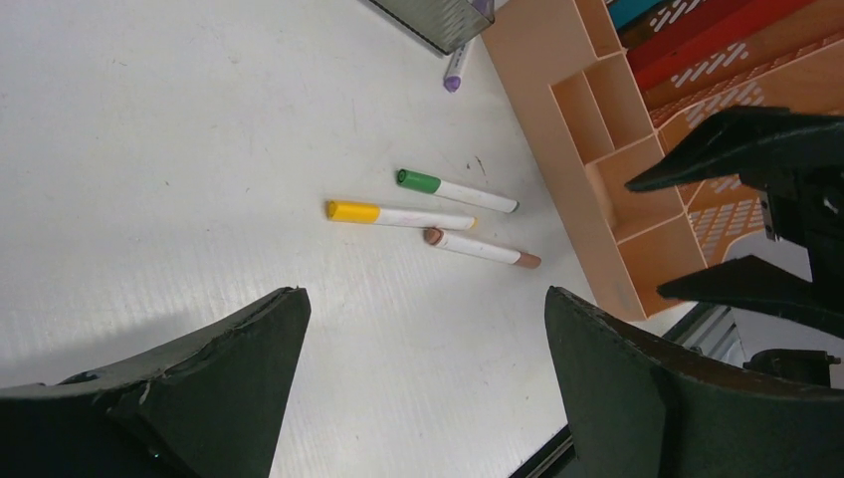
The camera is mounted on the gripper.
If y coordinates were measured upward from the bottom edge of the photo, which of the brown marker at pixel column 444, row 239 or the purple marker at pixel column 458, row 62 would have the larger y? The purple marker.
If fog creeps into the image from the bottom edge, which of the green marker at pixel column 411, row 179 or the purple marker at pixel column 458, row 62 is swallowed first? The green marker.
